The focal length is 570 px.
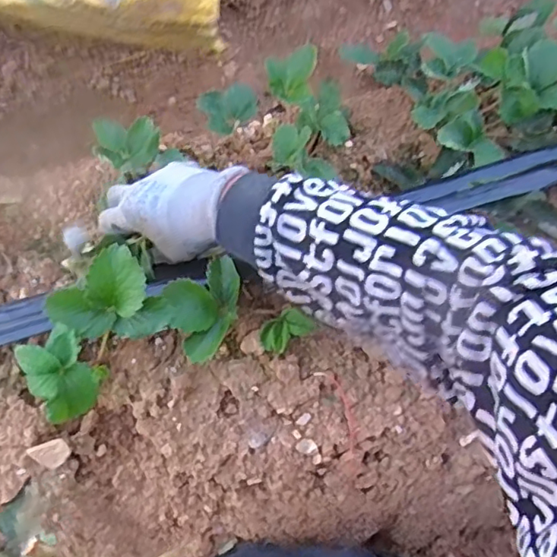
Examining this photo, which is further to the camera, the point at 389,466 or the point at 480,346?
the point at 389,466

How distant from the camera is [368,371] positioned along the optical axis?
1.751 ft

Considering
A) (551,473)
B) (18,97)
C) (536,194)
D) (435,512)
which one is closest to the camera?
(551,473)

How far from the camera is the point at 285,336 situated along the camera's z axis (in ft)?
1.65

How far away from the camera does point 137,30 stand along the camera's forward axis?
0.75 meters

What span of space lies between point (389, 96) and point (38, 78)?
64.0cm

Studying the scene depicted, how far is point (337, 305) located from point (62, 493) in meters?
0.29

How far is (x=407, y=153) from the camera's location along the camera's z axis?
2.073ft

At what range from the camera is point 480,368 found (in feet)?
1.11

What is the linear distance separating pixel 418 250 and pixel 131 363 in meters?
0.28

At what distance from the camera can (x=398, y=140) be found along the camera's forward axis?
0.63 metres

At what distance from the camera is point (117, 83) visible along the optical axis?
1.00m

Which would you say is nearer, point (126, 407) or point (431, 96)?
point (126, 407)

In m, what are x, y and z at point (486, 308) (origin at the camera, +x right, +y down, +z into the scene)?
(0.117, 0.017, 0.325)

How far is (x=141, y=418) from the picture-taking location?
0.49m

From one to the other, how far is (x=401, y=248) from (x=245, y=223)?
12.8 centimetres

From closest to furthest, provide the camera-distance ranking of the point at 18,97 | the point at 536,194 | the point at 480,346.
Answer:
the point at 480,346
the point at 536,194
the point at 18,97

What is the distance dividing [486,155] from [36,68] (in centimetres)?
77.4

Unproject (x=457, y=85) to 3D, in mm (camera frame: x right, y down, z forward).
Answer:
(182, -197, 597)

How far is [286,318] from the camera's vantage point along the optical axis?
1.666 feet

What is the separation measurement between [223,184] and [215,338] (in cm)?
13.1

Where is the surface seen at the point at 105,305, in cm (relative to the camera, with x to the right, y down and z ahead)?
(-14.1, 2.2, 45.9)
